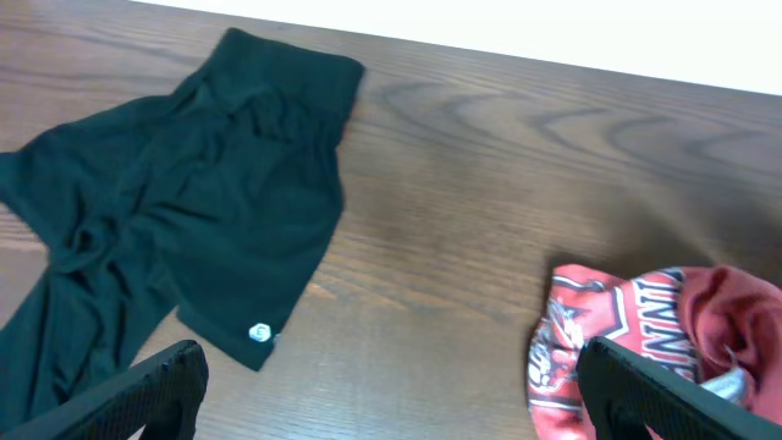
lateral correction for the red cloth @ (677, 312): right 240 mm
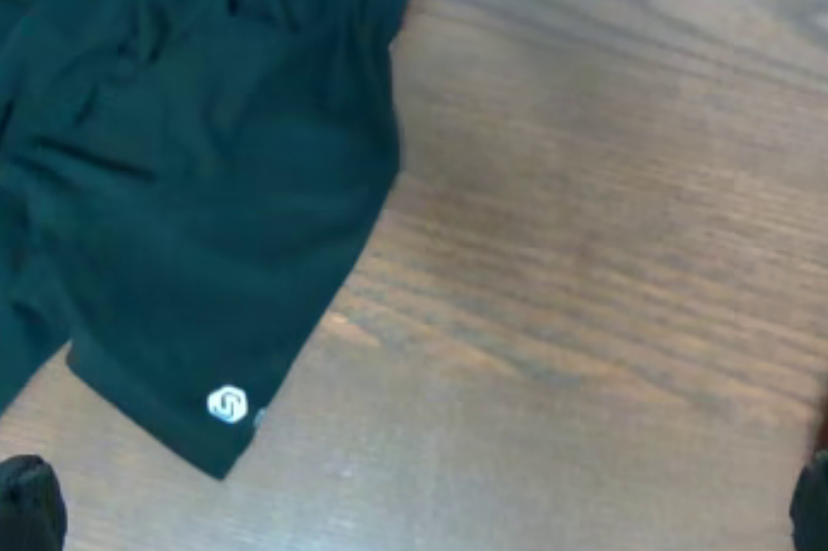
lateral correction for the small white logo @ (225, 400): left 102 mm
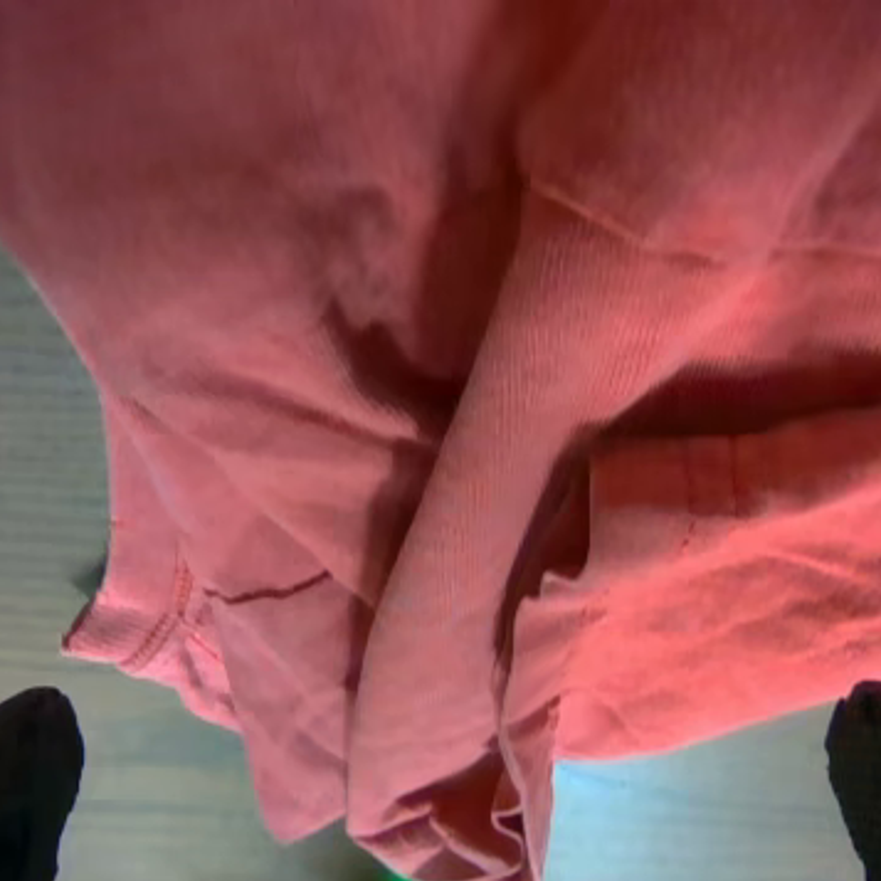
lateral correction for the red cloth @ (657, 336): right 24 mm
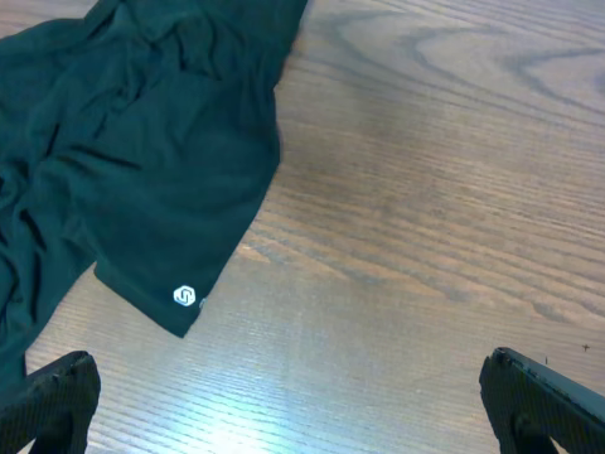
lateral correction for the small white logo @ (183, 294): left 95 mm
